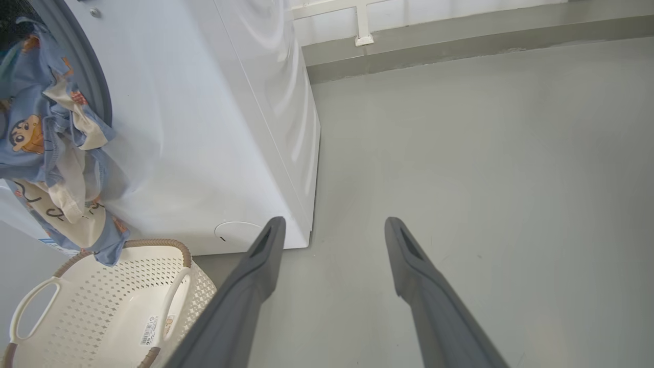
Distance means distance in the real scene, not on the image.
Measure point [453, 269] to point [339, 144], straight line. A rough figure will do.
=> around 41 cm
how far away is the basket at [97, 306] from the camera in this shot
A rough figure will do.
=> around 46 cm
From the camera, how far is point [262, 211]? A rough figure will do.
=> around 41 cm
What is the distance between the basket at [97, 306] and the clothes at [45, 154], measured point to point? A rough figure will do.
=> around 35 cm
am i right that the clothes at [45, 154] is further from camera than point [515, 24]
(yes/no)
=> no
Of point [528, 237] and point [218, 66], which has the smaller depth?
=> point [218, 66]
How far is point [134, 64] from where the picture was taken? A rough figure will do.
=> around 25 cm
